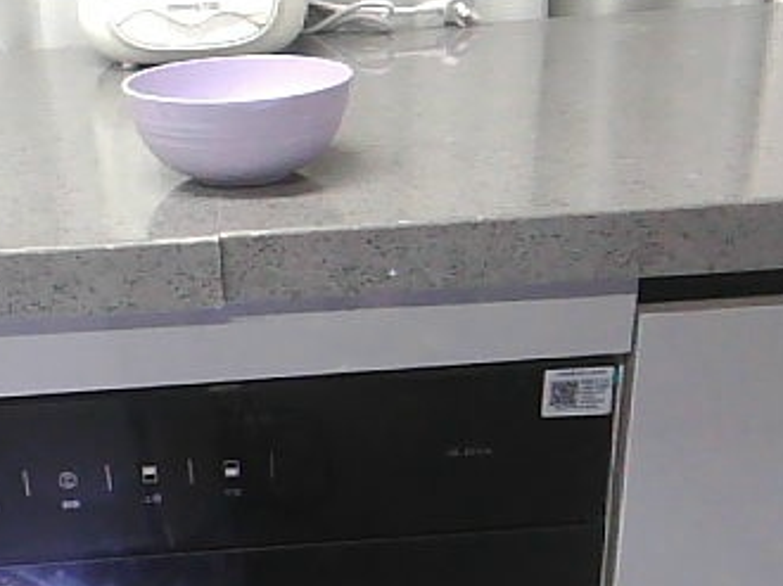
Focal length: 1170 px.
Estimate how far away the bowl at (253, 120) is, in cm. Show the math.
Actual size ≈ 11.5 cm
Edge pixels: (136, 120), (340, 120)
Size in the image = 340 − 136 = 204 px
Depth = focal length × actual size ÷ size in the image = 1170 × 11.5 ÷ 204 = 66.0 cm
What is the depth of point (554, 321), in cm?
64.7
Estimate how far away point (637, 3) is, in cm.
121.2
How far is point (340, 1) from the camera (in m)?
1.19
